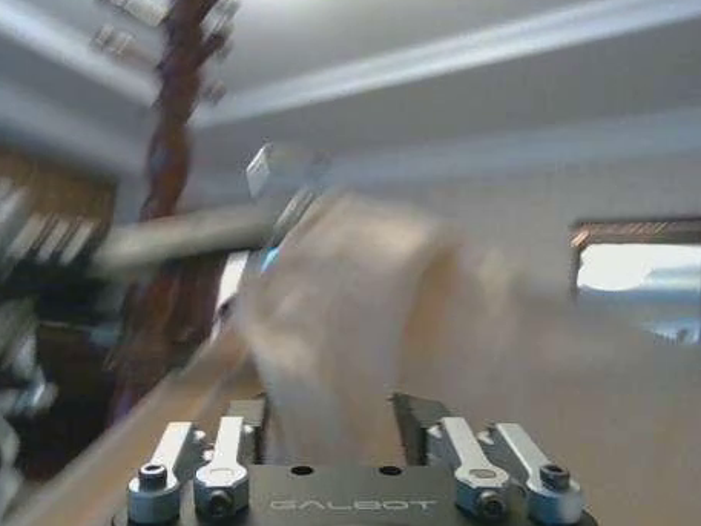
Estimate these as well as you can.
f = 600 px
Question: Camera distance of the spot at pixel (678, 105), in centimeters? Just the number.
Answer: 336.3

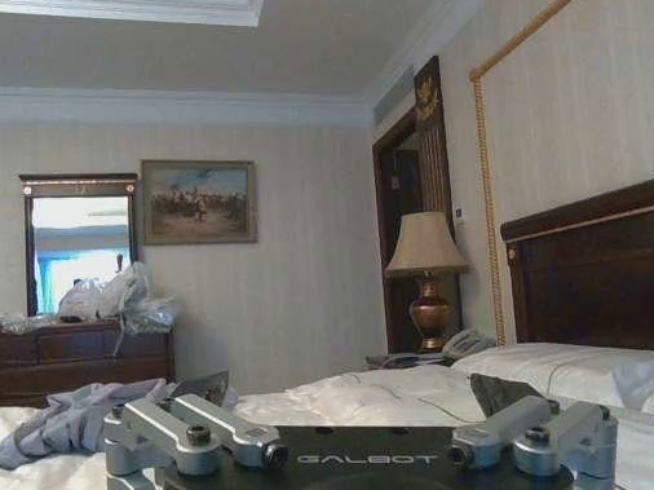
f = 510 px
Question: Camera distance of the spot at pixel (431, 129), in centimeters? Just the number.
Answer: 300.7

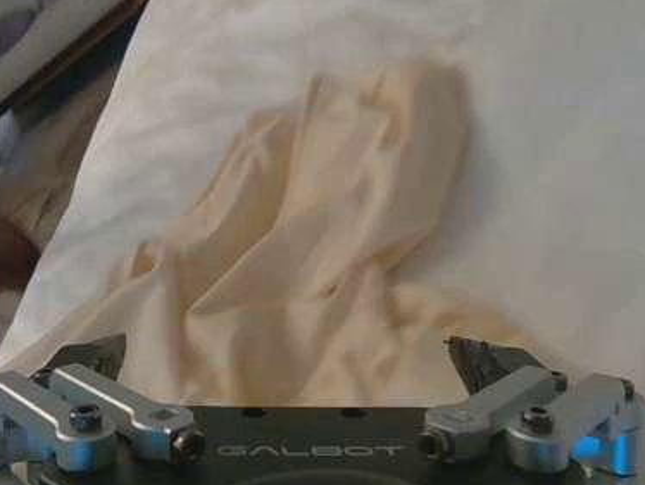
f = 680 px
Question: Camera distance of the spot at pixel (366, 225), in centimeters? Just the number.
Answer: 41.9

